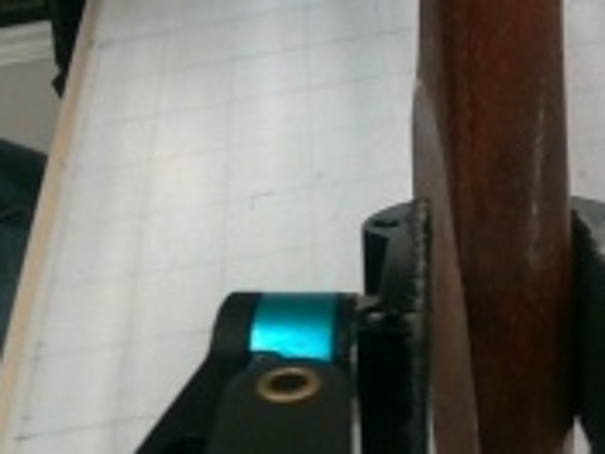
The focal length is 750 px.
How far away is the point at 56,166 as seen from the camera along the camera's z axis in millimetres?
237

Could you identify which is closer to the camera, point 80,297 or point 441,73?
point 441,73

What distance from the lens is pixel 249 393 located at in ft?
0.228

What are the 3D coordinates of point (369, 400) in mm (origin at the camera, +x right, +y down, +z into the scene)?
(7, 18, 75)

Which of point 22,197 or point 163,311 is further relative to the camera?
point 22,197

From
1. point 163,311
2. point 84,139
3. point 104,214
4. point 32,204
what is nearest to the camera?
point 163,311

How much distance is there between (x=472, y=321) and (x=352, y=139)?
0.444 ft

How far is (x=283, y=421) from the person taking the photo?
0.065 m

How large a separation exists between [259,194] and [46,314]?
0.062 m

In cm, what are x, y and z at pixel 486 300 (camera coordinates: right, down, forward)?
(2.1, 0.8, 8.3)

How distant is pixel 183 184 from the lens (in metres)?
0.219

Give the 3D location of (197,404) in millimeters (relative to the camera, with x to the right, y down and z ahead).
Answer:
(-10, 18, 79)

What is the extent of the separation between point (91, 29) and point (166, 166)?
8.0 cm

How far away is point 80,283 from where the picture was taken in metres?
0.206

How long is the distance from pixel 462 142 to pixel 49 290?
15.3 centimetres

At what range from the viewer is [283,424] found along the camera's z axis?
0.064 m

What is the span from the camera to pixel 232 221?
0.207 metres

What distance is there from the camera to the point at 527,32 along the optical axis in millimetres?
77

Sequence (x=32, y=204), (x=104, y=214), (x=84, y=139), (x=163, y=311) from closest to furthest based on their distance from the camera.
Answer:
(x=163, y=311)
(x=104, y=214)
(x=84, y=139)
(x=32, y=204)

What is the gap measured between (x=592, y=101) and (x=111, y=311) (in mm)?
141

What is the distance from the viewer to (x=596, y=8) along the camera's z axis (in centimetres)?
22.3

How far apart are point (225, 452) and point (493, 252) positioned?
37 millimetres

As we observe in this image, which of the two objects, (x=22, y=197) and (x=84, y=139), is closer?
(x=84, y=139)
